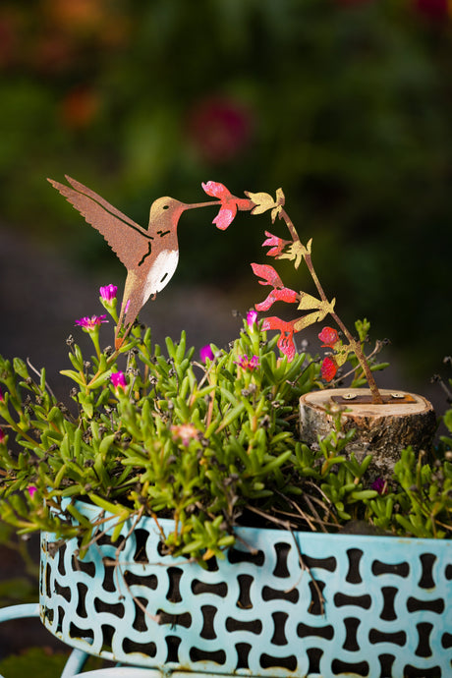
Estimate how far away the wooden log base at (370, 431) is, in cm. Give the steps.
Edge pixels: (299, 422), (435, 436)
Real span: about 7.8 cm
Apparent span = sqrt((435 - 299)^2 + (436 - 422)^2) = 137 px
Focal length: about 2400 px
Distance = focal length * real span / apparent span = 2400 * 7.8 / 137 = 136.6 cm
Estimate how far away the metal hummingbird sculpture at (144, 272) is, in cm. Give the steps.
Edge pixels: (48, 179), (117, 349)
Real span: about 10.7 cm
Apparent span = sqrt((117 - 48)^2 + (349 - 179)^2) = 183 px
Distance = focal length * real span / apparent span = 2400 * 10.7 / 183 = 140.3 cm
